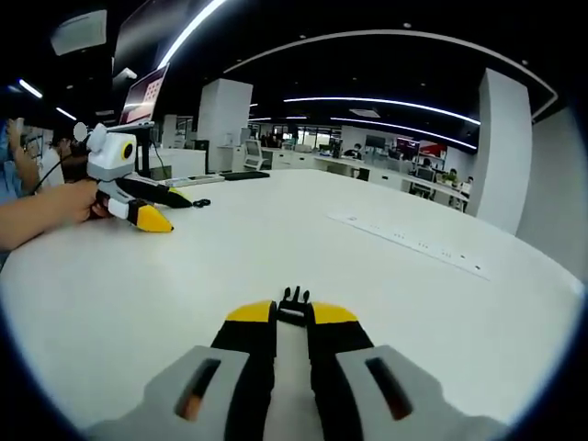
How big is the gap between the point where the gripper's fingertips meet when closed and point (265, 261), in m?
0.066

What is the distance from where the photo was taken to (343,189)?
0.552 meters

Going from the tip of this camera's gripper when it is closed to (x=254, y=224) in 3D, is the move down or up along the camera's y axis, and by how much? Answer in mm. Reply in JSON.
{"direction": "up", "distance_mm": 48}

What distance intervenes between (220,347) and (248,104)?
536.0 centimetres

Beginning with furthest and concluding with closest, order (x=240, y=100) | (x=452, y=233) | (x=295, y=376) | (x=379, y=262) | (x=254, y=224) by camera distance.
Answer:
1. (x=240, y=100)
2. (x=452, y=233)
3. (x=254, y=224)
4. (x=379, y=262)
5. (x=295, y=376)

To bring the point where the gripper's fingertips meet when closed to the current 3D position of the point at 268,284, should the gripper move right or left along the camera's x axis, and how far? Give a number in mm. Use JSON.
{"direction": "left", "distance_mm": 31}

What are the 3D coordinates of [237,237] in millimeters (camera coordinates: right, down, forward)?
(-64, 21, 216)

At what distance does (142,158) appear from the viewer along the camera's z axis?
62.5 cm

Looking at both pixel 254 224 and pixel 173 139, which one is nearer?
pixel 254 224

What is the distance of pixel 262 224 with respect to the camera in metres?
0.260

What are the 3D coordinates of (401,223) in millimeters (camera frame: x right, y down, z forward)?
(208, 9, 328)

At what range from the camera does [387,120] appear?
180.26 inches

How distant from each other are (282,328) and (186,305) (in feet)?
0.228

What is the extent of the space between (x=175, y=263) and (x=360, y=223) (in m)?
0.270

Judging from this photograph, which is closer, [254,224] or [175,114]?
[254,224]

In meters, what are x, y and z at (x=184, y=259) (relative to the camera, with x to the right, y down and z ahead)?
(-0.104, 0.039, 0.161)

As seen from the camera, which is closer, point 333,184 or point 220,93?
point 333,184

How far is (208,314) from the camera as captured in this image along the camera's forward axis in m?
0.110

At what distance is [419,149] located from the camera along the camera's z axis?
4050 millimetres

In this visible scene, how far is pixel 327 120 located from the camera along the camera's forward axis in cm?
489.5

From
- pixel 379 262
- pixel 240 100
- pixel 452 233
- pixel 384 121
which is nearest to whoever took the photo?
pixel 379 262

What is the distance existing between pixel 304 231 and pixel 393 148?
17.166 feet

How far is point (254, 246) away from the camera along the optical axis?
20.2cm

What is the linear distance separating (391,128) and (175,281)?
5951 mm

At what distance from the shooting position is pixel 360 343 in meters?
0.065

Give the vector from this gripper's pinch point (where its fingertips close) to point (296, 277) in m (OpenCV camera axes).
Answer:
(-0.009, -0.005, 0.035)

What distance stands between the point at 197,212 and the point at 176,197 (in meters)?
0.052
